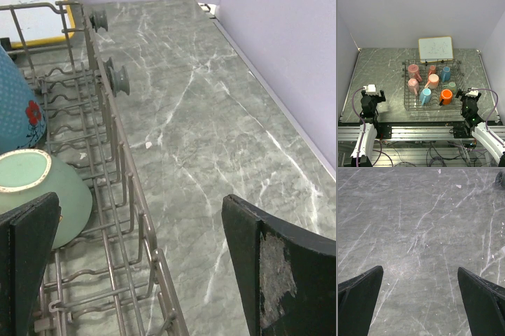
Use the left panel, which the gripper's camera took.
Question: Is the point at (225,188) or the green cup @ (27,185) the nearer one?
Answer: green cup @ (27,185)

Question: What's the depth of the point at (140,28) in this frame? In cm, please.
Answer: 49.1

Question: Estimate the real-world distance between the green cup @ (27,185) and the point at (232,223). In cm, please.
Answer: 14.9

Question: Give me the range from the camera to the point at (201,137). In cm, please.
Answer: 34.4

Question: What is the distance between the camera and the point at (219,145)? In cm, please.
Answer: 33.9

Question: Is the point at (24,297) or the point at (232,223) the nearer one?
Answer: point at (24,297)

